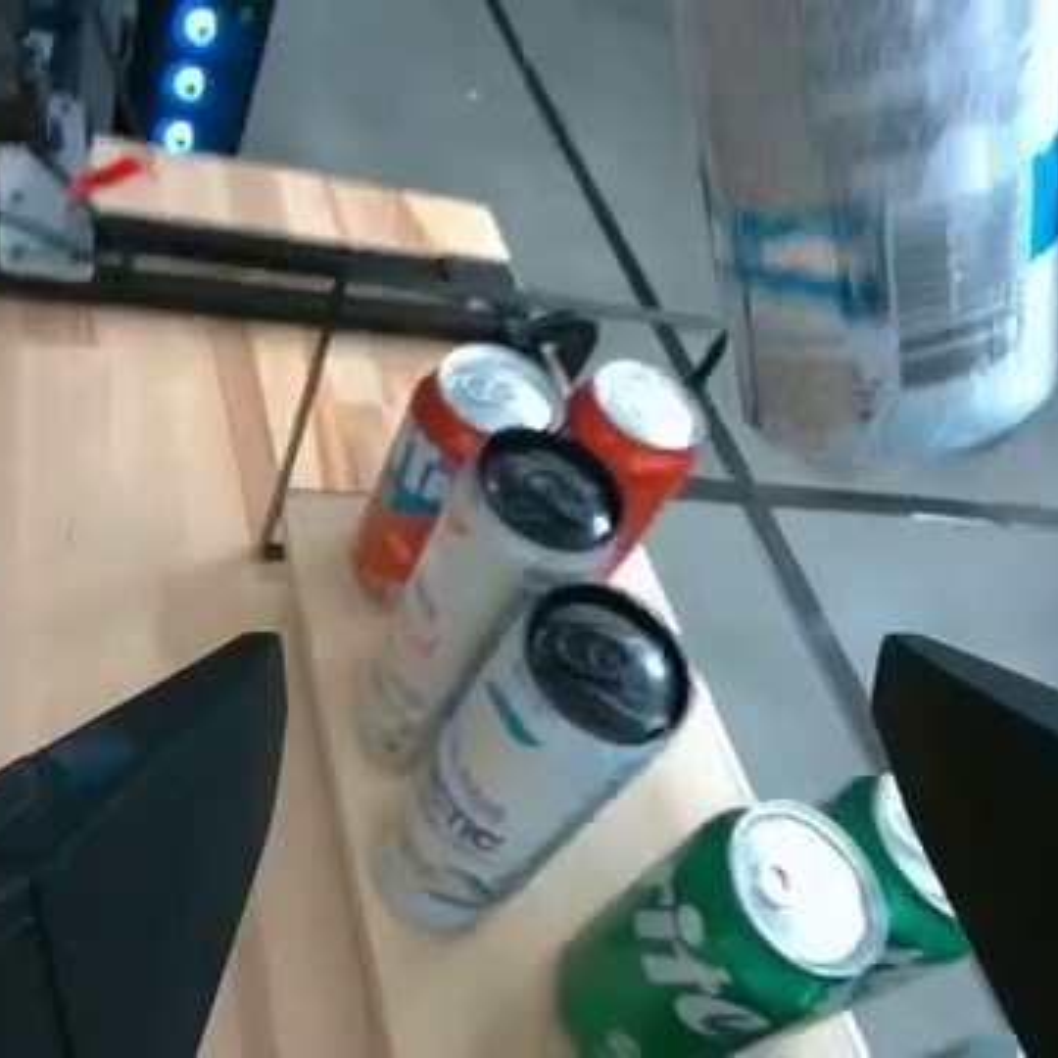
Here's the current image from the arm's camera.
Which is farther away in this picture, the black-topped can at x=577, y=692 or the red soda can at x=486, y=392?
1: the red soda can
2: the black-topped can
1

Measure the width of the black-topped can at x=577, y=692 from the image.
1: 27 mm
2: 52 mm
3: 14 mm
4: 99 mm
2

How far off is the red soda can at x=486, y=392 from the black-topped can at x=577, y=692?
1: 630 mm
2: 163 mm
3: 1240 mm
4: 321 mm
2

